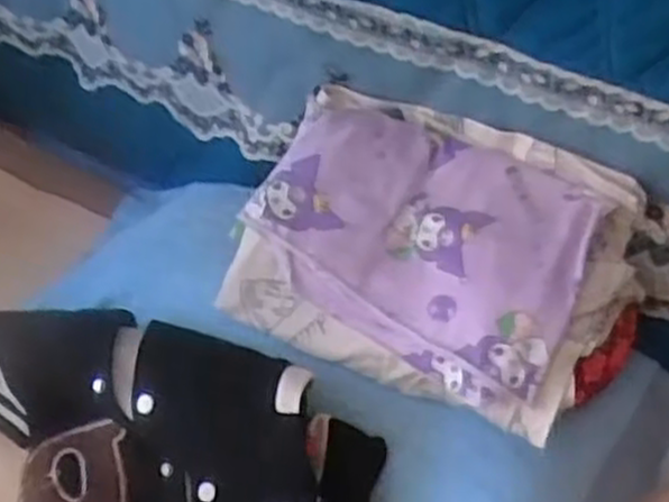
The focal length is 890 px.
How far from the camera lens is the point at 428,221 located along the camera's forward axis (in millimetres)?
767

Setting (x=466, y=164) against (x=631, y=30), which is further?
(x=466, y=164)

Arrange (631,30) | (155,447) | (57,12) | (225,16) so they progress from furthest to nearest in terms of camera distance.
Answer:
(57,12), (225,16), (155,447), (631,30)

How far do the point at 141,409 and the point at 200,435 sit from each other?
5.4 centimetres

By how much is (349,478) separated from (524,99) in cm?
34.8

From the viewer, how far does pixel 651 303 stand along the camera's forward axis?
2.574 ft

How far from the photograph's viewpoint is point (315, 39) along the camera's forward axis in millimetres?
808

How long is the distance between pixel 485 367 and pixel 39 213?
0.612 m

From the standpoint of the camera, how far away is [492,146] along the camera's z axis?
0.782m

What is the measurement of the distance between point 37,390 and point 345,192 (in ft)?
1.088

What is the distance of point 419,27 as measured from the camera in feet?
2.510

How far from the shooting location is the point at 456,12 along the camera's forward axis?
0.754 metres

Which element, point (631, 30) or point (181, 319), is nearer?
point (631, 30)

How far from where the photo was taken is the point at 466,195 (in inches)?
30.24

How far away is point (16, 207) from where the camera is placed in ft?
3.499

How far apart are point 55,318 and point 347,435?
11.24 inches

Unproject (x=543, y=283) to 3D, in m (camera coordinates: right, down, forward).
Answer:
(0.167, 0.026, 0.710)

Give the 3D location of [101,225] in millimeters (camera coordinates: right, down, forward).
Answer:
(-272, -30, 1035)

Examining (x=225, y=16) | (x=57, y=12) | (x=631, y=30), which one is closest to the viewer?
(x=631, y=30)

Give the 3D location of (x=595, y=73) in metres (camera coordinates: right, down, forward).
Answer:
(0.210, -0.143, 0.719)

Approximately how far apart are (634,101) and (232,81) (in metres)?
0.385

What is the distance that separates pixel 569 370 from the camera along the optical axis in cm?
69.0

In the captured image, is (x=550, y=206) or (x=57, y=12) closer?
(x=550, y=206)
